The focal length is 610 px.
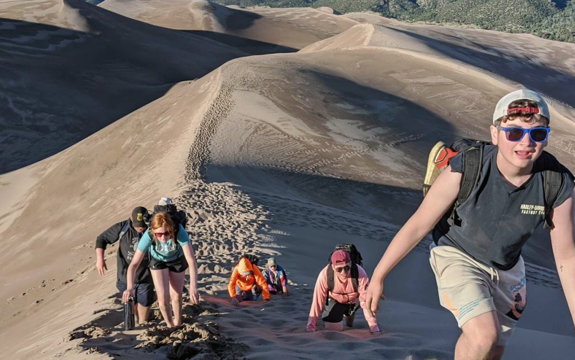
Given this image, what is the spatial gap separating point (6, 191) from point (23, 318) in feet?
34.7

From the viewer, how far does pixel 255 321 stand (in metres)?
5.93

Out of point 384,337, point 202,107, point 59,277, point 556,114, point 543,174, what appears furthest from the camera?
point 556,114

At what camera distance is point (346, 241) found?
10.2m

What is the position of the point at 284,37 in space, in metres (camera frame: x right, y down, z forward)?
(-0.21, -11.62, 50.09)

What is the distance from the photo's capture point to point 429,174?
2.98 metres

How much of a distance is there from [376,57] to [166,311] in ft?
76.3

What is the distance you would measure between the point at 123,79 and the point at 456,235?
3019 cm

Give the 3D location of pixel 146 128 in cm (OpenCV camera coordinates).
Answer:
(-436, -159, 1899)

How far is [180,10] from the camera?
185 ft

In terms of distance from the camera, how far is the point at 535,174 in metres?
2.75

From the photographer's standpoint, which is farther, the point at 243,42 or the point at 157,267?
the point at 243,42

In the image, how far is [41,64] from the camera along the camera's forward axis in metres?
29.7

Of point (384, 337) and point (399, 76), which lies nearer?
point (384, 337)

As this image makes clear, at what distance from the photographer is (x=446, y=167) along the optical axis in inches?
111

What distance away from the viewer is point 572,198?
274 cm

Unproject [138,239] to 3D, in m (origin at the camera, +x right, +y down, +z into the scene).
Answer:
(-1.39, 0.56, 5.75)

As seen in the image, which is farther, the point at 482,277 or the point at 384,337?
the point at 384,337

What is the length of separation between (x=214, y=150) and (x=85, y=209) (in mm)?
3275

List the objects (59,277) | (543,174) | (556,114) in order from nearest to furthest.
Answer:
1. (543,174)
2. (59,277)
3. (556,114)

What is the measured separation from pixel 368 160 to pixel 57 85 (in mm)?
18048

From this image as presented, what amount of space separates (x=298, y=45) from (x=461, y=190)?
46.9 metres

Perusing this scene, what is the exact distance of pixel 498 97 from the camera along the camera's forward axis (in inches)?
923
